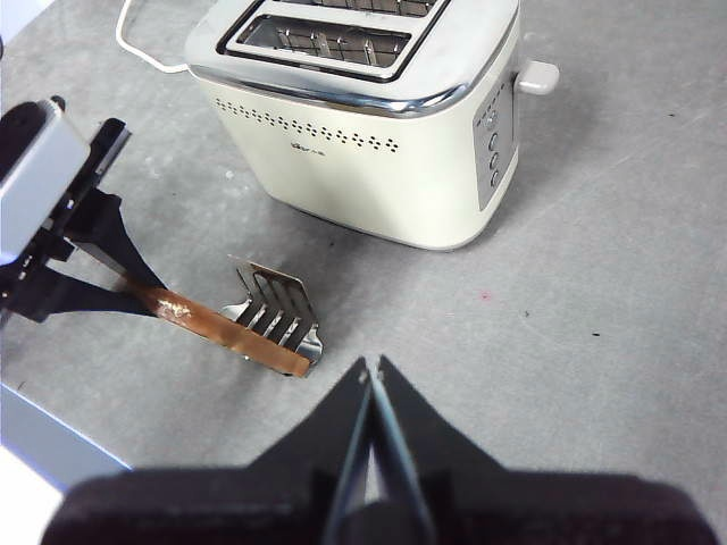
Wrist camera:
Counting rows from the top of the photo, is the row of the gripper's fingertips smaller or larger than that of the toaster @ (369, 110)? Larger
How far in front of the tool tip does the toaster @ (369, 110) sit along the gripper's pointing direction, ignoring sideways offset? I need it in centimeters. About 23.8 cm
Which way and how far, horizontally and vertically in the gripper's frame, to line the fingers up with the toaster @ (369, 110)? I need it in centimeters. Left by 0.2 cm, up by 4.9 cm
